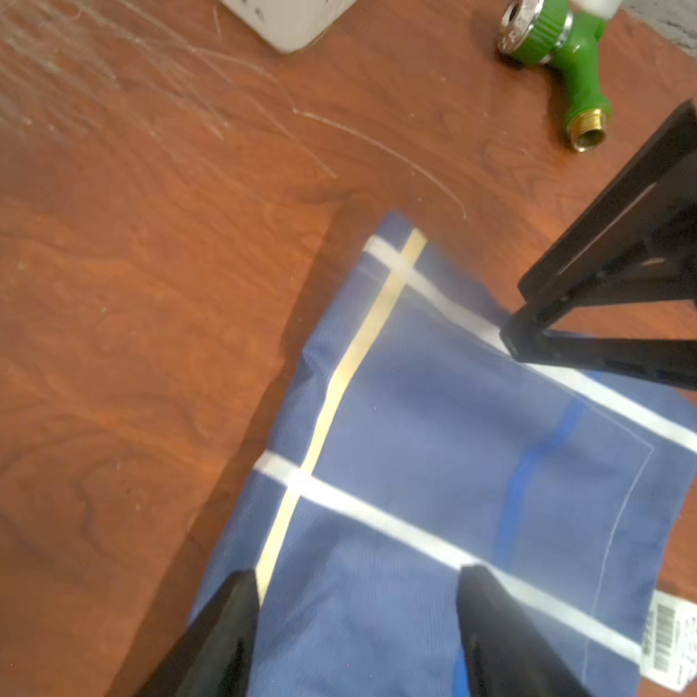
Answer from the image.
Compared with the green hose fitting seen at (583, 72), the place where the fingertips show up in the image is lower.
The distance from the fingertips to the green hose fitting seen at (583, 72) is 31.3cm.
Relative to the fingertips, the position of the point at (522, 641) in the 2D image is lower.
